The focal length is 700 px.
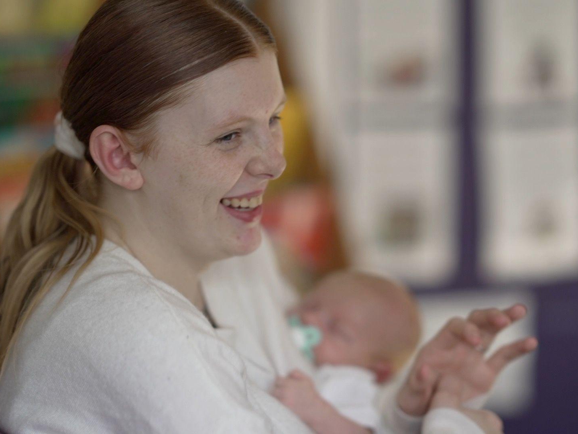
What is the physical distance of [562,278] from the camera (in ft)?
9.12

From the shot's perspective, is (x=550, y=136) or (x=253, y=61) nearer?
(x=253, y=61)

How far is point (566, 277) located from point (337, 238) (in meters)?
1.22

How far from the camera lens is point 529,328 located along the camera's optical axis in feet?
9.16

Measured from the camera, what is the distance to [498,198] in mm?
2674

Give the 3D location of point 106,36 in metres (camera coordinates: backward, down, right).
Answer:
(-0.85, -0.22, -0.22)

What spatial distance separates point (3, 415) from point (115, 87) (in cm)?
42

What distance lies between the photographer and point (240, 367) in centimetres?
85

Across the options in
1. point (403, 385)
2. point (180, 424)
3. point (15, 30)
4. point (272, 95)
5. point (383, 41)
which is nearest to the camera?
point (180, 424)

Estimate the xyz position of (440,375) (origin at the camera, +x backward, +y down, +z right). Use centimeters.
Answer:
(-114, 26, 25)

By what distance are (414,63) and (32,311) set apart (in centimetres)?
196

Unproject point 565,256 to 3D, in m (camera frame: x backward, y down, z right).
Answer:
(-2.76, 0.16, 1.10)

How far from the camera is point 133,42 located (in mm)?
838

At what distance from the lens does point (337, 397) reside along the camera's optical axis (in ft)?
4.07

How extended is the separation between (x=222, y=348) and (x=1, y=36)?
125 cm

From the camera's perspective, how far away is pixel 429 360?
3.78 ft

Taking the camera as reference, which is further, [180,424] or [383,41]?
[383,41]

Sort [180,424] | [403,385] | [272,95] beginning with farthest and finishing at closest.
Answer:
[403,385] → [272,95] → [180,424]

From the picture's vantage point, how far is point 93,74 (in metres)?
0.87

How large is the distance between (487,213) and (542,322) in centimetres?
53

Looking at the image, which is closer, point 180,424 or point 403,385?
point 180,424

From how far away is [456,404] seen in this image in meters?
1.07

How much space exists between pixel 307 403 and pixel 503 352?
1.13 feet
